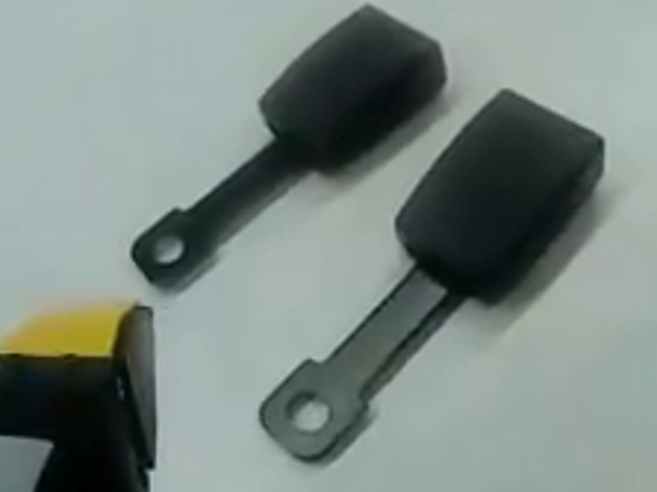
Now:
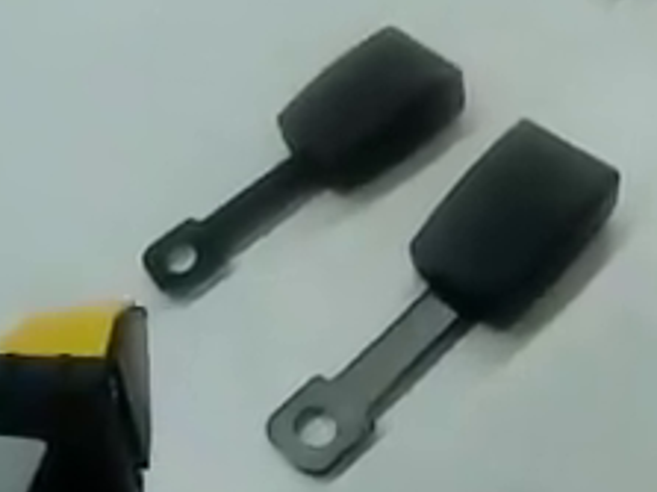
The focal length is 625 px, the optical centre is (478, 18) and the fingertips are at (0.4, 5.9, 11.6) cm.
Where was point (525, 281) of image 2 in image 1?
[513, 257]
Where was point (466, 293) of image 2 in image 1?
[455, 270]
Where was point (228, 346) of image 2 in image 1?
[215, 333]
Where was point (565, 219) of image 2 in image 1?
[551, 191]
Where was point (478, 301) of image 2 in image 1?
[467, 279]
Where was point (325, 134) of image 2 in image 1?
[307, 115]
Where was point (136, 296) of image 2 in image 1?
[135, 293]
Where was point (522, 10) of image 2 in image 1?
out of view
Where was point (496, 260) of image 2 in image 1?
[483, 237]
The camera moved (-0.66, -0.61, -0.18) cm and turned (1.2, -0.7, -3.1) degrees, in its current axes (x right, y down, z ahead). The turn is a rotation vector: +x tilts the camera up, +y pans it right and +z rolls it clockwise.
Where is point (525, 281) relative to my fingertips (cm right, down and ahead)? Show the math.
Match in image 1: (513, 257)
Lens distortion: too large to triangulate
Depth ≈ 20.0 cm
Right of the camera ≈ 1.6 cm
Down from the camera ≈ 9.0 cm
From the fingertips = (right, down, depth) - fingertips = (1.6, 9.0, 20.0) - (0.4, 5.9, 11.6) = (1.2, 3.1, 8.4) cm
Would closing now pinch that exact spot? no
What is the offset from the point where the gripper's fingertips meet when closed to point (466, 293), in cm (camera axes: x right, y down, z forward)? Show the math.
Match in image 1: (455, 270)
Lens distortion: too large to triangulate
Depth ≈ 19.8 cm
Right of the camera ≈ -0.4 cm
Down from the camera ≈ 9.3 cm
From the fingertips = (right, down, depth) - fingertips = (-0.4, 9.3, 19.8) - (0.4, 5.9, 11.6) = (-0.8, 3.4, 8.2) cm
Would closing now pinch that exact spot? no
